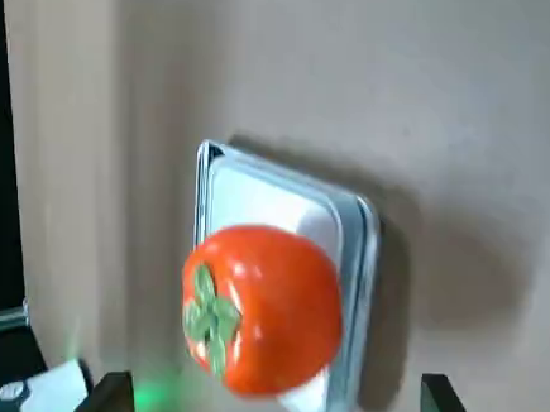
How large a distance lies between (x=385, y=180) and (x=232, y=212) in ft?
0.366

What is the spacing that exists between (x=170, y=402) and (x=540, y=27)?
20.95 inches

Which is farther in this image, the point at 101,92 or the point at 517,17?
the point at 101,92

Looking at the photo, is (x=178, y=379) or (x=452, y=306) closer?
(x=452, y=306)

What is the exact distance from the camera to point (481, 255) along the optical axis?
0.220 metres

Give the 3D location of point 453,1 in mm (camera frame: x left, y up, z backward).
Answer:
(-81, 93, -218)

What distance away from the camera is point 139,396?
657 millimetres

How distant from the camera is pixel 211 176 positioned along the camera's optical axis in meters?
0.348

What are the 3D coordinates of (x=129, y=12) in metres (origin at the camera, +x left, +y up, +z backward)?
(0.155, 0.208, -0.533)

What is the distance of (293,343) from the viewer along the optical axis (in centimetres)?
21.1

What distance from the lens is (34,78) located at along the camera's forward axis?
38.12 inches

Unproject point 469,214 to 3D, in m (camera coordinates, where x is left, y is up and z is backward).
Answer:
(-0.091, -0.004, -0.223)

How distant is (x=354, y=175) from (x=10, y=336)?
130.4 cm

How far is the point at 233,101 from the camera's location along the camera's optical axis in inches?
14.98

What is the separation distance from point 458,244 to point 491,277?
2.2 centimetres

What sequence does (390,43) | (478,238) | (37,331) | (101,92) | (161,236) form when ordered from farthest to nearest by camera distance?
1. (37,331)
2. (101,92)
3. (161,236)
4. (390,43)
5. (478,238)

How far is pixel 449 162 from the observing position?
0.229 meters

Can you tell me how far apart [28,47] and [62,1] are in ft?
0.924

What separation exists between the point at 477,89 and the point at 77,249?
767 mm

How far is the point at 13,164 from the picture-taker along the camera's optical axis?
1.218 m

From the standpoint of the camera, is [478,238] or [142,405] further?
[142,405]

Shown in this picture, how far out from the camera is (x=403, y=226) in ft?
0.841

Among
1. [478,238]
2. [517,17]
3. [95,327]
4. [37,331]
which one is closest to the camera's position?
[517,17]
